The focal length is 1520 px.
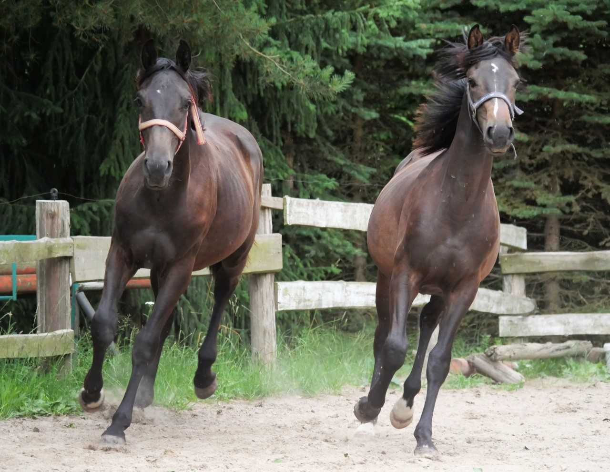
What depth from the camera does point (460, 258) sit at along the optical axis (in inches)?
375

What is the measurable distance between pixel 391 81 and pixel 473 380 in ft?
24.2

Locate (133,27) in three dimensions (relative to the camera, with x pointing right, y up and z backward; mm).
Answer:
(-1519, 1844, -13453)

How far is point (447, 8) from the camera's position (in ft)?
69.6

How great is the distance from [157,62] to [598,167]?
509 inches

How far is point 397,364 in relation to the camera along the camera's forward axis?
373 inches

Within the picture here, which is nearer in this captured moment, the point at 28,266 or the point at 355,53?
the point at 28,266

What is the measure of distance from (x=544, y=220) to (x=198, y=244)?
13.5 metres

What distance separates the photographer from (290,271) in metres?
17.3

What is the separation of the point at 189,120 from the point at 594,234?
1406cm

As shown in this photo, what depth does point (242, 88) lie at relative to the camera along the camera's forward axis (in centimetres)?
1684

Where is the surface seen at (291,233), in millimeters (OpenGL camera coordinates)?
(-168, 27, -18812)

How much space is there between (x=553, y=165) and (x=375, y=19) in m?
4.26

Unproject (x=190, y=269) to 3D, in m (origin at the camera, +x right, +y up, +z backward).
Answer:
(-0.75, -0.22, -9.95)

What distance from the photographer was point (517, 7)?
62.3 ft

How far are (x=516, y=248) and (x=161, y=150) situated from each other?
11.5 metres

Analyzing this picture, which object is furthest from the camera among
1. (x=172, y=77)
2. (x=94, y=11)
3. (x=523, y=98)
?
(x=523, y=98)

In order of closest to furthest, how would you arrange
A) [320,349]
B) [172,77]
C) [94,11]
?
1. [172,77]
2. [94,11]
3. [320,349]

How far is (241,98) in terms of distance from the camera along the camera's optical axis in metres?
17.1

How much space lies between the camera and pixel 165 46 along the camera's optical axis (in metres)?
14.8

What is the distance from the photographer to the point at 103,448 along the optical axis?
884cm

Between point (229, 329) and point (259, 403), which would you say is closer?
point (259, 403)

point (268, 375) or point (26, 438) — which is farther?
point (268, 375)
